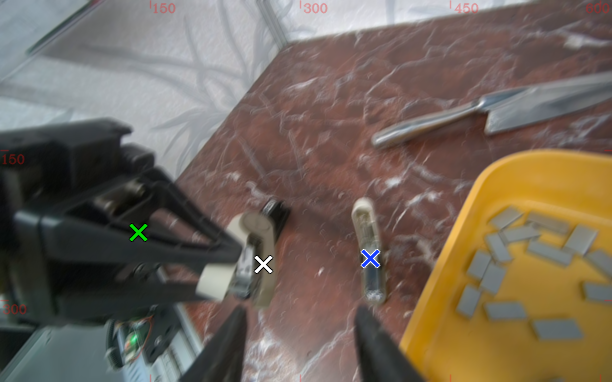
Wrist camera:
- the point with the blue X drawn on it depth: 253 mm.
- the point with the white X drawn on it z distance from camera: 134 mm.
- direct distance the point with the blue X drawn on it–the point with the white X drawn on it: 163 mm.
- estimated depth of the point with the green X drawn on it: 104 mm.
